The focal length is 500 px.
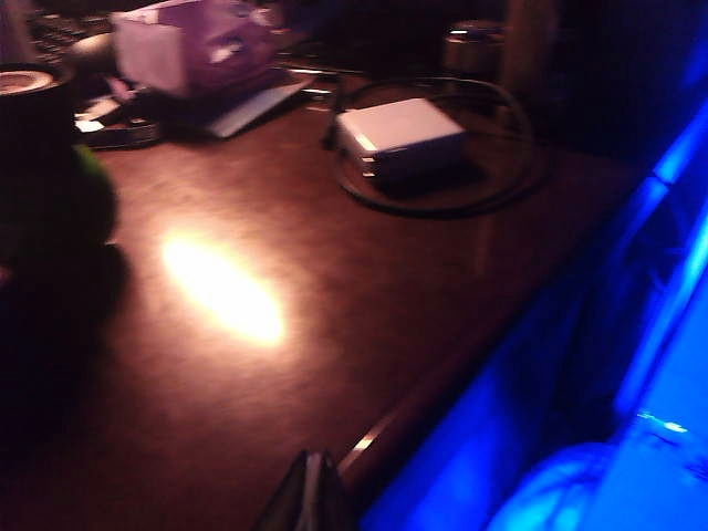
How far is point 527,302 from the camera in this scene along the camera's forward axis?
0.268m

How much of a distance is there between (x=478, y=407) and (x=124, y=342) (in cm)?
18.1

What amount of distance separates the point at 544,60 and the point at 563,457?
41.1cm

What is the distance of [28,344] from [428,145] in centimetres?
27.9

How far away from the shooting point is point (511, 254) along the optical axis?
0.298 m

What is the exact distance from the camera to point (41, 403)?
0.753 feet

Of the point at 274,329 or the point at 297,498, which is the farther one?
the point at 274,329

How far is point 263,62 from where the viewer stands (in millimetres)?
526

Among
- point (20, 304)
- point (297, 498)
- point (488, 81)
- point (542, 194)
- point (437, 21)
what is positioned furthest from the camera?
point (437, 21)

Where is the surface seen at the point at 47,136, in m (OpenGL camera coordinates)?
(-0.162, 0.066, -0.261)

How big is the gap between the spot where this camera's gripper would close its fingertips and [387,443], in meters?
0.114

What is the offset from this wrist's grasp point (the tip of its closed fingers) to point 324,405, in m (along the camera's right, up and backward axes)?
(-0.007, -0.024, -0.123)

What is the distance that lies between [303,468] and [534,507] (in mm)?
512

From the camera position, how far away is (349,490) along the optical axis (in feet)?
0.617

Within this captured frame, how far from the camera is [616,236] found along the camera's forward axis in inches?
13.58

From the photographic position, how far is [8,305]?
0.943ft

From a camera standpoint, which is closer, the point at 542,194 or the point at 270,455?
the point at 270,455

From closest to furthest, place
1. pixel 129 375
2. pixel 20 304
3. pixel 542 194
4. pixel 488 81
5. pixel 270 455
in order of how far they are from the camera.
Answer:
pixel 270 455
pixel 129 375
pixel 20 304
pixel 542 194
pixel 488 81

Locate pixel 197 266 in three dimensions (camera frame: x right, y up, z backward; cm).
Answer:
(-9.9, -0.1, -30.5)

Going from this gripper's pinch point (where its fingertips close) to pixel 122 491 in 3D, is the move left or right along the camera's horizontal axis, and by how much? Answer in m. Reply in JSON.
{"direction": "left", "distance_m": 0.082}

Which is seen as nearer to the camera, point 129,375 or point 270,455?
point 270,455

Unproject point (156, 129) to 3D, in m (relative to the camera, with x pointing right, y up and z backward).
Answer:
(-0.187, 0.123, -0.464)

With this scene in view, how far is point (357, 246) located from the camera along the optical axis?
31.3cm

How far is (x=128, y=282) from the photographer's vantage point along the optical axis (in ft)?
0.969

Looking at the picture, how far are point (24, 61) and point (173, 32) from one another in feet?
0.506

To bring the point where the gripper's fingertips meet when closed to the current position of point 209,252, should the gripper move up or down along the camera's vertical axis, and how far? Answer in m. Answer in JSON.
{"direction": "up", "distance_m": 0.044}

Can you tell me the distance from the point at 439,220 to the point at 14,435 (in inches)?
10.01
